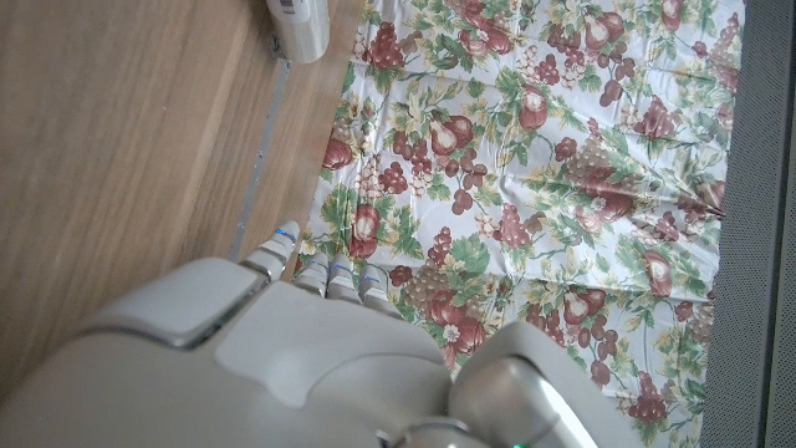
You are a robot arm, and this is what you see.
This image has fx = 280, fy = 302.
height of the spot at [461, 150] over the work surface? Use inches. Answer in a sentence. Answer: Its height is 10 in.
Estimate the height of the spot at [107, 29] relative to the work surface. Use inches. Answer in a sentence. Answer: It's 0 in up.
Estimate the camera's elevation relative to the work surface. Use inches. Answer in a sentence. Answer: It's 4 in up.
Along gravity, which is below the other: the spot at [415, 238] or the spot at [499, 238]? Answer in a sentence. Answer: It's the spot at [415, 238].
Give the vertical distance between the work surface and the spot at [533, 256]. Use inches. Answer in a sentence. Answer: Its height is 17 in.
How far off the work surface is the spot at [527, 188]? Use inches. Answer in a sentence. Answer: Its height is 16 in.
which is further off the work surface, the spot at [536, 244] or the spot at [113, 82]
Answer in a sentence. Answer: It's the spot at [536, 244].
